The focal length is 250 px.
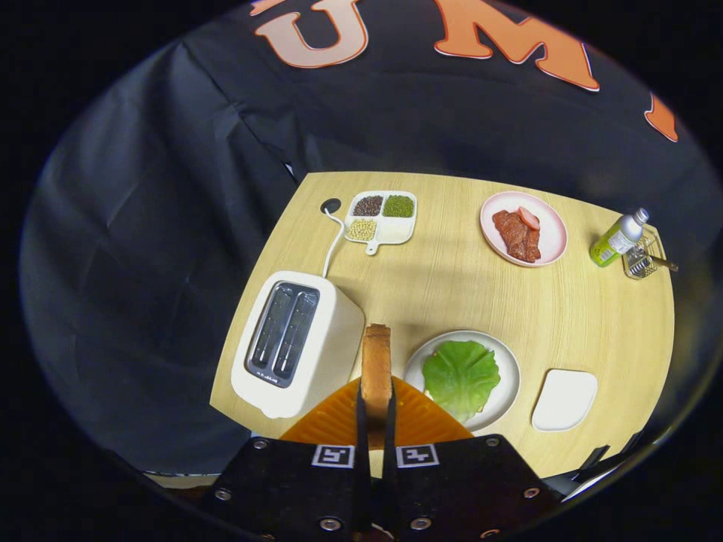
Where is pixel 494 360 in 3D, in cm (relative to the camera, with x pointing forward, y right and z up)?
(32.9, 21.1, -16.2)

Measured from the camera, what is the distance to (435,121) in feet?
1.640

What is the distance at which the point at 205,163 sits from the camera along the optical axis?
2.178 feet

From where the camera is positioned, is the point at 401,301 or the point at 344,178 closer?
the point at 401,301

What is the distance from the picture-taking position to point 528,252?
39.7 cm

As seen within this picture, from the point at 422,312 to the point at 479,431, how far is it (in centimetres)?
27.0

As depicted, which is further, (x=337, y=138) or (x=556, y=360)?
(x=337, y=138)

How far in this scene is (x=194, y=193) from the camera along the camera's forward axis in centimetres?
70.1

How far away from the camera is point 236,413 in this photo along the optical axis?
413mm

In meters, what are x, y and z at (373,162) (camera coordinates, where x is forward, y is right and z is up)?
(0.774, 0.037, 0.430)

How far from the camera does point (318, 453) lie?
5.9 centimetres

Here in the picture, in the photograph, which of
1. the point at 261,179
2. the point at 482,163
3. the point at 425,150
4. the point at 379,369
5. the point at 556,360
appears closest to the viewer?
the point at 379,369

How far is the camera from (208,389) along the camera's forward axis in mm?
760

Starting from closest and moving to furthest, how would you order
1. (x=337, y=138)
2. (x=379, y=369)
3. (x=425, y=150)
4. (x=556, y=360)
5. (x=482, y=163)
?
1. (x=379, y=369)
2. (x=556, y=360)
3. (x=482, y=163)
4. (x=425, y=150)
5. (x=337, y=138)

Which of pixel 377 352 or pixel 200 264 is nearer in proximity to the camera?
pixel 377 352

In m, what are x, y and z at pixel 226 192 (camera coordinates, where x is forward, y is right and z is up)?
(0.778, -0.505, 0.338)

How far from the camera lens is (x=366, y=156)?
29.95 inches

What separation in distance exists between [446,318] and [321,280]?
0.235m

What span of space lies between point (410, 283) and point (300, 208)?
0.392 metres

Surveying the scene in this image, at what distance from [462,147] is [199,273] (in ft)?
3.201

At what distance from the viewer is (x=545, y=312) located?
0.355 meters

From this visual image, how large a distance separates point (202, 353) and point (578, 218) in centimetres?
130.7

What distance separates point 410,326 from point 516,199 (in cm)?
41.2
